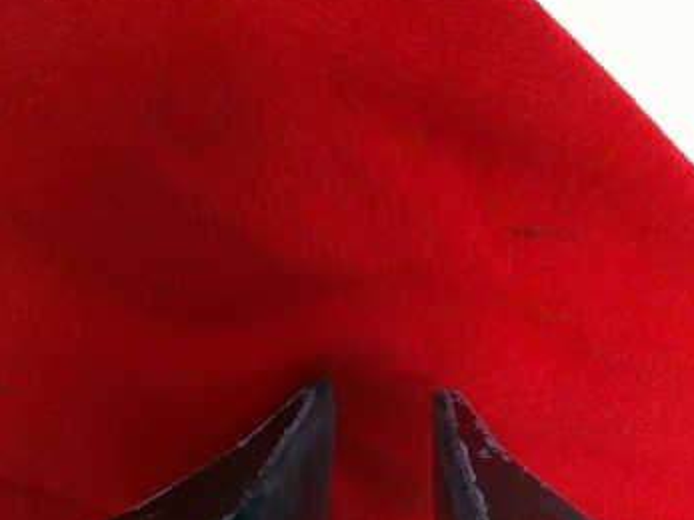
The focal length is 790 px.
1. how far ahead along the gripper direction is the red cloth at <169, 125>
It's 2.0 centimeters.
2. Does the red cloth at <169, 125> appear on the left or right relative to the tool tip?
left
